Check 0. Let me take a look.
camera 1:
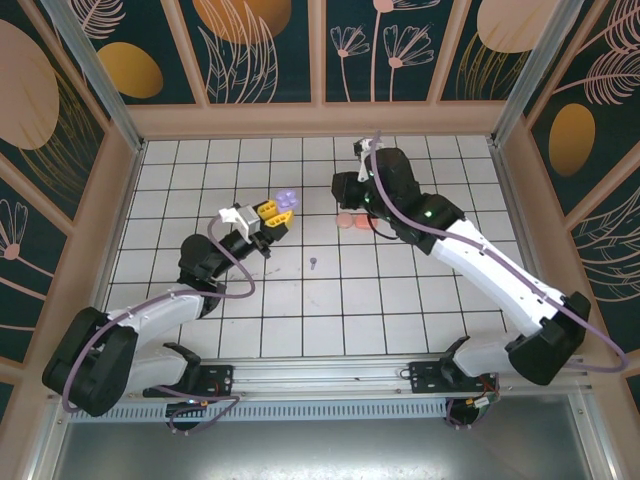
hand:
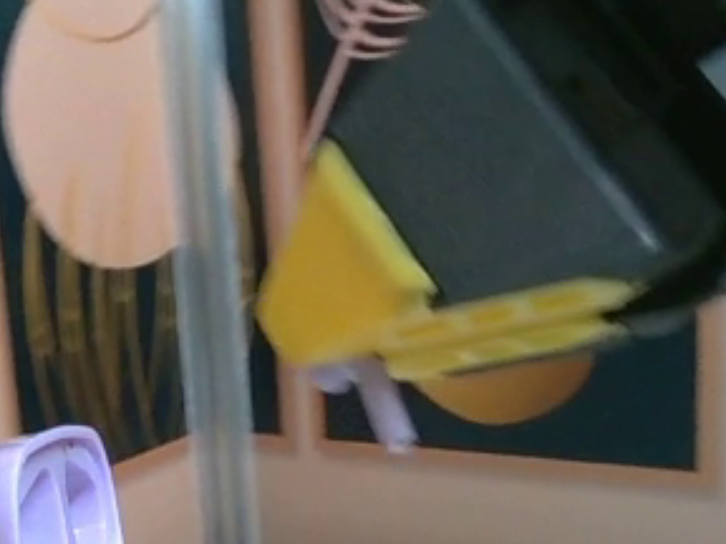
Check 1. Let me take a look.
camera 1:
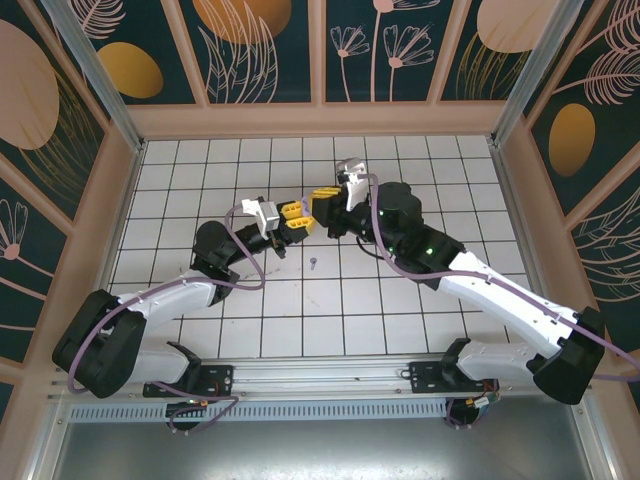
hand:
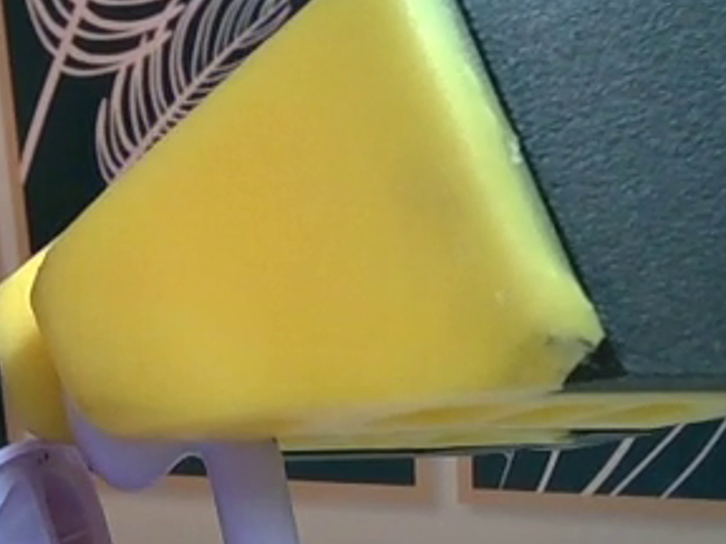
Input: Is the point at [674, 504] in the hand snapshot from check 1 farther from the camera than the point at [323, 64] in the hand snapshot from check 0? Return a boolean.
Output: false
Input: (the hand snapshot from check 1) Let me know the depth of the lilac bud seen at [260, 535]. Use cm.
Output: 8.0 centimetres
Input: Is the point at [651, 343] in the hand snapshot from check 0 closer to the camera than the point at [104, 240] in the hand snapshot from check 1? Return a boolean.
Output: false
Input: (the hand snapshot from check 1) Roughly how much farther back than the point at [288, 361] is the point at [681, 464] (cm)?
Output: 63.0 centimetres
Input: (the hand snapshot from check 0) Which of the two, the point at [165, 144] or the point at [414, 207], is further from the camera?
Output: the point at [165, 144]
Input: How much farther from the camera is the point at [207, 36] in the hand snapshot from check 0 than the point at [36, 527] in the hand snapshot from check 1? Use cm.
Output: 79.8 centimetres
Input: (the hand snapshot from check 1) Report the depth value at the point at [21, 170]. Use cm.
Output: 78.5 centimetres
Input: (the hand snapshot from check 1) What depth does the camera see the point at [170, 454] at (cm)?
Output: 8.1 centimetres
